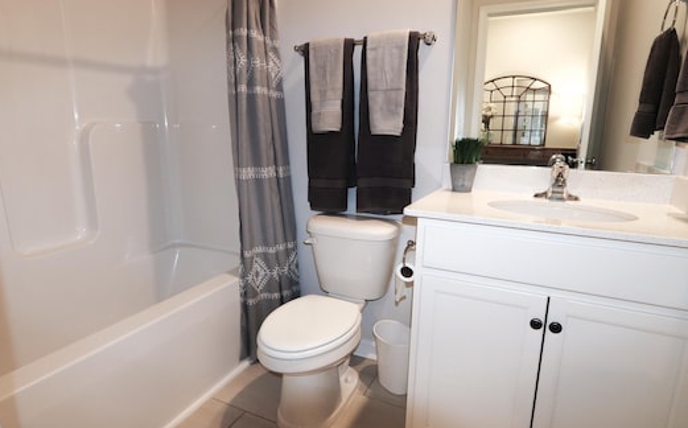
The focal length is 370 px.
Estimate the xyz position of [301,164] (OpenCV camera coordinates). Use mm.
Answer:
(-221, -260, 1903)

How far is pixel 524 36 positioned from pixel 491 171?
0.54 meters

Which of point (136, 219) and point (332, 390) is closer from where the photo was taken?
point (332, 390)

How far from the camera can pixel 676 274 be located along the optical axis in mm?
933

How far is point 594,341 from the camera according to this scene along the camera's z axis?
1043mm

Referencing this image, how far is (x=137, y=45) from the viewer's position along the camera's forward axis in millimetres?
1994

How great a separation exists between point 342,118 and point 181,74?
43.8 inches

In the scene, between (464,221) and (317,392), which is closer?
(464,221)

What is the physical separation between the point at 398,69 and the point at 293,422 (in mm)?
1482

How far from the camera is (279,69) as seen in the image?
5.75ft

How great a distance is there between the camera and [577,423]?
1.10 m

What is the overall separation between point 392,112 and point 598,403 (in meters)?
1.19

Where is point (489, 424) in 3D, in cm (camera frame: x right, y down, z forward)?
(47, 68, 121)

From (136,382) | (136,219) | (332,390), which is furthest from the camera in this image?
(136,219)

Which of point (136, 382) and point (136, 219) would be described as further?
point (136, 219)

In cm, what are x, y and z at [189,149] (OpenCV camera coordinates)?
(-93, -39, 217)

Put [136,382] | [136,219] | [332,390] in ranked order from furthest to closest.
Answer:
[136,219] → [332,390] → [136,382]

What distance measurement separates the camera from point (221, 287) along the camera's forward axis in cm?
165

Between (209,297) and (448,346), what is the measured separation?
100 centimetres

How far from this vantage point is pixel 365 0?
1.61 m

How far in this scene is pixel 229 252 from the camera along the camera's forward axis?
7.12 feet

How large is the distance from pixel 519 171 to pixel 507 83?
358mm

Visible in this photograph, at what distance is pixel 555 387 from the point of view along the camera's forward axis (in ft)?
3.63
